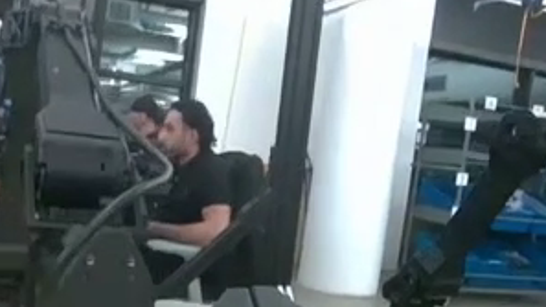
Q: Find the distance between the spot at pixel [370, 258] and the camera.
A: ~434 cm
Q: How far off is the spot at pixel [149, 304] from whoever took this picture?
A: ~34 cm
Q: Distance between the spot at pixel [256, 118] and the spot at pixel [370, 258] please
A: ~131 cm
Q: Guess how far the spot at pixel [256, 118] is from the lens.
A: ~448 cm
